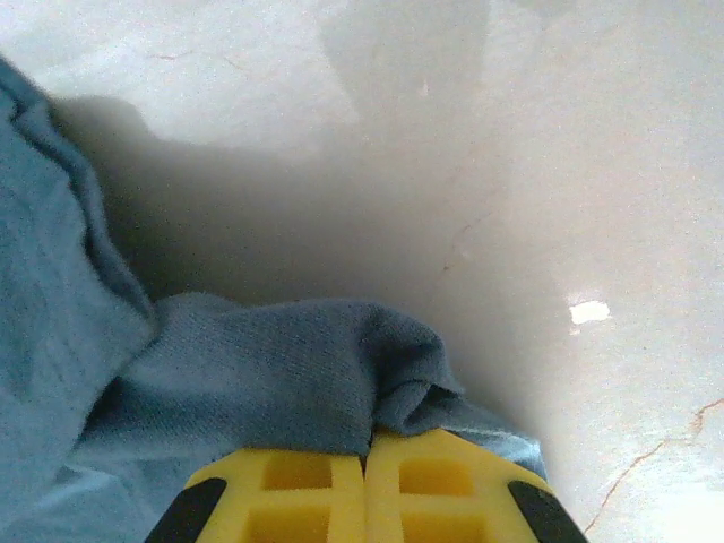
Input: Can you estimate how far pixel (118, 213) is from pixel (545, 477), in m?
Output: 0.156
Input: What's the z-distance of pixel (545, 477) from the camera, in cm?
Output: 14.7
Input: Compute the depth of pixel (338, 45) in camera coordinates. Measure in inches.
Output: 3.8
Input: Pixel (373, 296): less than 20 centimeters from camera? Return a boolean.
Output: True
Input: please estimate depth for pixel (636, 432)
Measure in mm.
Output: 140
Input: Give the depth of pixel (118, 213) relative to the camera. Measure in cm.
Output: 12.2
